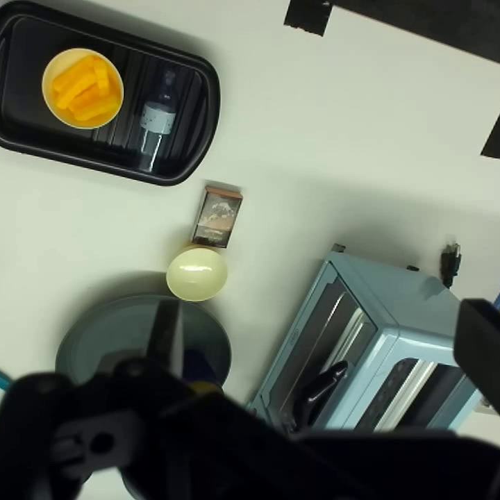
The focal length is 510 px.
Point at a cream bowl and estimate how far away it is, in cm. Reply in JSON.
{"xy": [196, 274], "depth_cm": 68.3}
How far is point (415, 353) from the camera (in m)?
0.57
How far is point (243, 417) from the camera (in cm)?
9.2
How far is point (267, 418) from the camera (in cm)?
76.4
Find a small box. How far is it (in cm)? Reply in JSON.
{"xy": [218, 217], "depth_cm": 65.8}
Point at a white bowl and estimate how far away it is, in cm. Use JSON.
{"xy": [63, 61], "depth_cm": 53.1}
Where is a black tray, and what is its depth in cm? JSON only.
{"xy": [10, 84], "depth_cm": 54.6}
